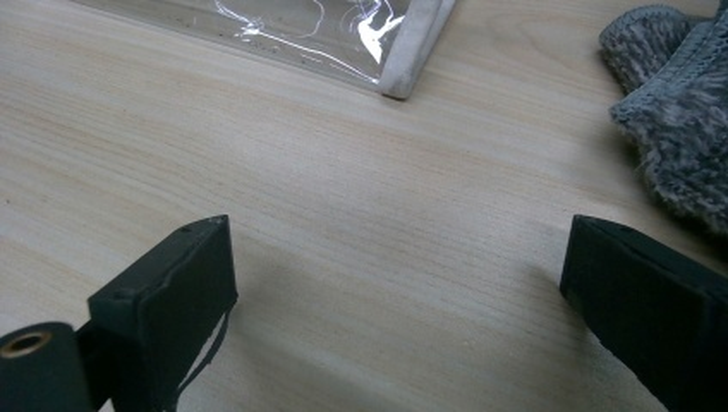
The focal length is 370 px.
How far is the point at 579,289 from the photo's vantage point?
0.266 ft

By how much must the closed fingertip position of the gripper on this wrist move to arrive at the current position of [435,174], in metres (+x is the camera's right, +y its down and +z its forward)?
(0.014, -0.017, 0.007)

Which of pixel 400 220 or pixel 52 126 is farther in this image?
pixel 52 126

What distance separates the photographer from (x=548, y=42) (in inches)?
5.75

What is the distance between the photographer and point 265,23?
15.9cm

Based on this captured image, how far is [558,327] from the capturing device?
96 mm

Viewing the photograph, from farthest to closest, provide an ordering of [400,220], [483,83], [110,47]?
[110,47] > [483,83] > [400,220]

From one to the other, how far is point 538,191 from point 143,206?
124mm

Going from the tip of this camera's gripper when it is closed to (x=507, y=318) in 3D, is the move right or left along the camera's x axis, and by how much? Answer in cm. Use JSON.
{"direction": "right", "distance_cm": 2.9}

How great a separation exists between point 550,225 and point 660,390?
0.05 meters

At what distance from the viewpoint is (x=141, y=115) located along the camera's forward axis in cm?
13.8

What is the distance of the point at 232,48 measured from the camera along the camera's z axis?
0.501 feet

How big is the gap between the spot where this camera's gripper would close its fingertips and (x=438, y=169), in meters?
0.03

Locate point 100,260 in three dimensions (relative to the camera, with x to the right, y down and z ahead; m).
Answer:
(-0.078, 0.016, 0.110)

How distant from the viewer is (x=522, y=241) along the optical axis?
0.11 metres

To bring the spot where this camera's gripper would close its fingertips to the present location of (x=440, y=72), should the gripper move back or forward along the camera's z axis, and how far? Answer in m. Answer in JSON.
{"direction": "forward", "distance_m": 0.028}

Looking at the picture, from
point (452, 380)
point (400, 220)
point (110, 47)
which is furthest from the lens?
point (110, 47)

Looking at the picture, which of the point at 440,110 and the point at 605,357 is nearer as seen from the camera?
the point at 605,357

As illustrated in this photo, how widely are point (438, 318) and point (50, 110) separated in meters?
0.16

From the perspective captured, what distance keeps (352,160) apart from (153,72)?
0.09 m

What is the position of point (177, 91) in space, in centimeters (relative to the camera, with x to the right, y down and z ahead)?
(-7.1, -4.4, 14.2)

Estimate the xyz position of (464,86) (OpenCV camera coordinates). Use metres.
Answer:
(0.037, -0.044, 0.137)

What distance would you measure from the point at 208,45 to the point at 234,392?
0.13 m

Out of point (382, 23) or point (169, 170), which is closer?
point (169, 170)

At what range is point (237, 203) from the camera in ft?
0.39

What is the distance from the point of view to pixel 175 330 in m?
0.06

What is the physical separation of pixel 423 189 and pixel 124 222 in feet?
0.31
